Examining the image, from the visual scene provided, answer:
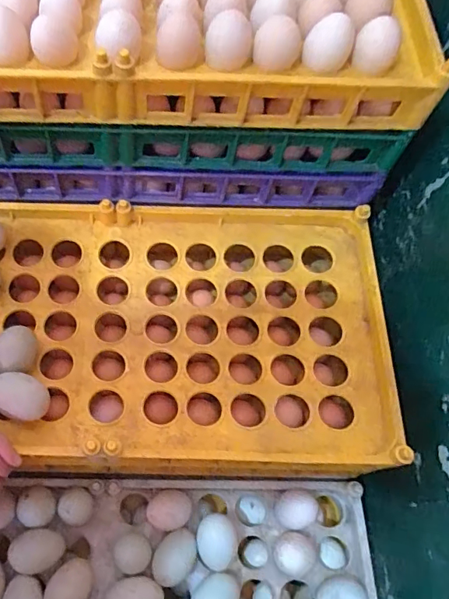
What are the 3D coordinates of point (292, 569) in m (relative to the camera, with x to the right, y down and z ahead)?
(0.067, 0.289, 0.470)

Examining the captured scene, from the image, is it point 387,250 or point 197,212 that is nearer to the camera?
point 197,212

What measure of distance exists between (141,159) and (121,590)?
462mm

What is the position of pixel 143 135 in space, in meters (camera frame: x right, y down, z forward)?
(-0.088, -0.161, 0.468)

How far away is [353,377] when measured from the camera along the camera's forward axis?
50.8cm

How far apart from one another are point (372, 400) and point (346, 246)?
7.38 inches

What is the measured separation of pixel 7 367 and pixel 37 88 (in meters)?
0.26

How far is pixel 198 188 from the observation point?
54.6 cm

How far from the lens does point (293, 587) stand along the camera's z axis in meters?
0.53

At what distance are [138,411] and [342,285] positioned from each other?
27.6cm

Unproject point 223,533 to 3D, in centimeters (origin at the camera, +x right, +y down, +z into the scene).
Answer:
(-0.5, 26.2, 48.2)

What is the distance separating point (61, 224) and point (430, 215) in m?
0.41

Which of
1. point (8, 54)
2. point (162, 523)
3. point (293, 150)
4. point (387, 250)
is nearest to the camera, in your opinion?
point (8, 54)

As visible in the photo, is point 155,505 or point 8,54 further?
point 155,505

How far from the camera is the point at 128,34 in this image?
428 millimetres

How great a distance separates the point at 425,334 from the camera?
53.5cm

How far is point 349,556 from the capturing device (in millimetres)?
518

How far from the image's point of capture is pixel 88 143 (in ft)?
1.55

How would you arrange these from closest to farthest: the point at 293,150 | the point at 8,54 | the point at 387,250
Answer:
the point at 8,54 < the point at 293,150 < the point at 387,250

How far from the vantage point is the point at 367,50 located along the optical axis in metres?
0.48

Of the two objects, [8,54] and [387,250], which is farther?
[387,250]

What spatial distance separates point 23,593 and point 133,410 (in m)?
0.23

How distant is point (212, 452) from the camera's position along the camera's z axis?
43.0cm
